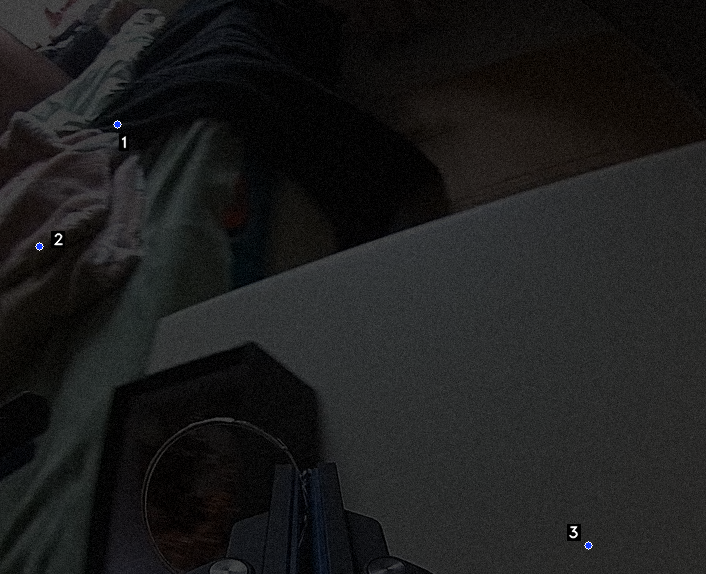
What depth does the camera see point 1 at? Looks like 58.7 cm.
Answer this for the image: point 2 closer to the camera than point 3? no
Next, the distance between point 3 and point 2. Close to 53.1 cm.
